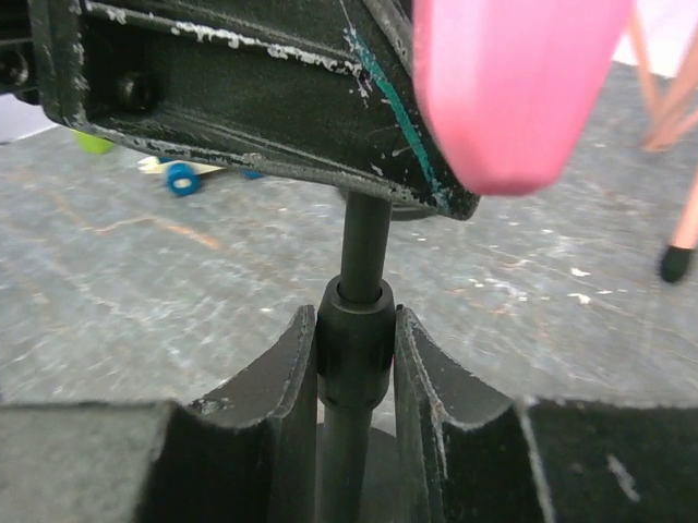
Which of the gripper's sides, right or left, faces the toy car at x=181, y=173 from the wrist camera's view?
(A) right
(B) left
(B) left
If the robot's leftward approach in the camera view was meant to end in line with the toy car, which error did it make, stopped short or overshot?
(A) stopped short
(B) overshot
(A) stopped short
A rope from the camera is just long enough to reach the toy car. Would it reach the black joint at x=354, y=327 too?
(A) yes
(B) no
(A) yes
